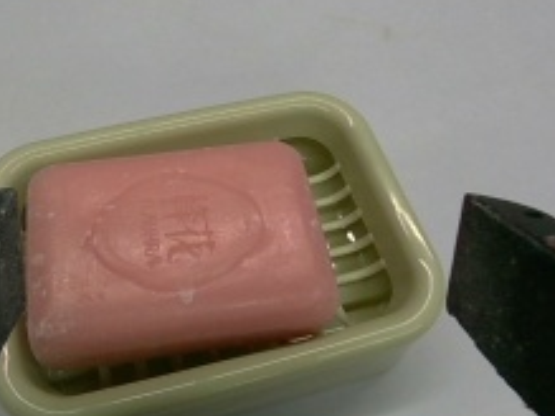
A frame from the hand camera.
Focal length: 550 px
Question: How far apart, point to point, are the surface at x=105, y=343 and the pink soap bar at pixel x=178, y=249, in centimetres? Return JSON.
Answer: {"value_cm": 2.9}

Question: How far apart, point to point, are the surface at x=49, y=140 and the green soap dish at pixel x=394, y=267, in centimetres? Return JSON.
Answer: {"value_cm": 10.8}

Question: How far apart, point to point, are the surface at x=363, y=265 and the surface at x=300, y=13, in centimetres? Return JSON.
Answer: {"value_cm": 12.8}

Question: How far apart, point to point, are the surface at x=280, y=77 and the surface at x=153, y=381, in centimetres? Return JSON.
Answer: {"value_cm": 13.8}

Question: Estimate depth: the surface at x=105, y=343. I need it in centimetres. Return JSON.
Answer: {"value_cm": 12.8}

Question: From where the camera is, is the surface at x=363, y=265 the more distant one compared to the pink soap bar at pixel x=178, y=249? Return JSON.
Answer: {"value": true}

